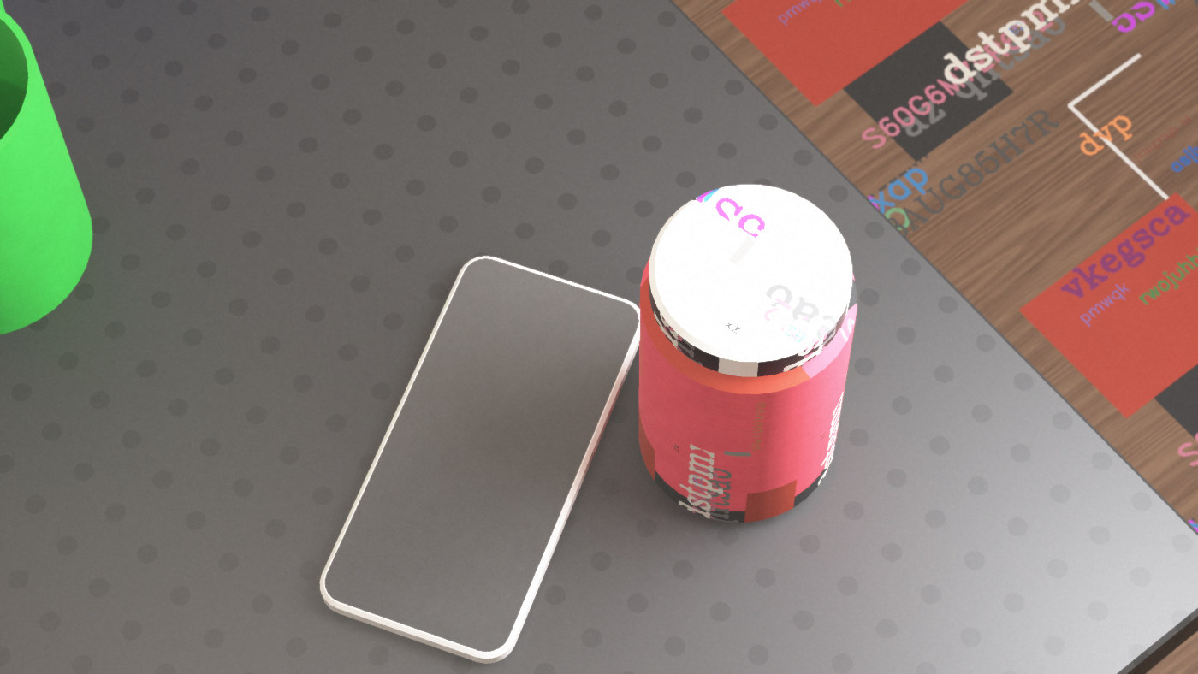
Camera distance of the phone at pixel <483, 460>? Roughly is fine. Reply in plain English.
Looks like 101cm.

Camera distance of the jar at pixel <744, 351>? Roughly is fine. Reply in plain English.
Looks like 89cm.

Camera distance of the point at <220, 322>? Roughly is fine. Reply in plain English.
Looks like 105cm.

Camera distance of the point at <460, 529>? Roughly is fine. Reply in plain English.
Looks like 99cm.

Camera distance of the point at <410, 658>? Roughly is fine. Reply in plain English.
Looks like 98cm.

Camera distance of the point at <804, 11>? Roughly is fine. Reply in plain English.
Looks like 191cm.

